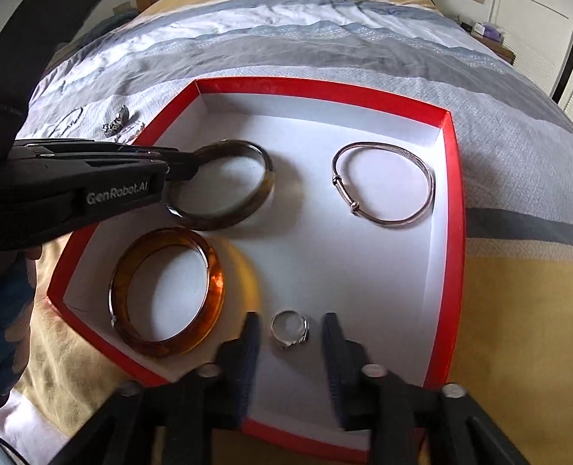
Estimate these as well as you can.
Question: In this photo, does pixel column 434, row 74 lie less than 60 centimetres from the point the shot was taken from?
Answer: Yes

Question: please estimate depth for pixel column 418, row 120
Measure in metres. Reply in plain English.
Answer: Seen from the camera, pixel column 418, row 120 lies at a depth of 0.164 metres.

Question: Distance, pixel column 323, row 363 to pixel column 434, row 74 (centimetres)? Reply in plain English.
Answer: In the real scene, pixel column 323, row 363 and pixel column 434, row 74 are separated by 33.3 centimetres, point to point.

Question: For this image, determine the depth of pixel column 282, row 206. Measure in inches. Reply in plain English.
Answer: Measured from the camera, pixel column 282, row 206 is 6.4 inches away.

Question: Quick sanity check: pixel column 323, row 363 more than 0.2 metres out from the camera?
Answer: No

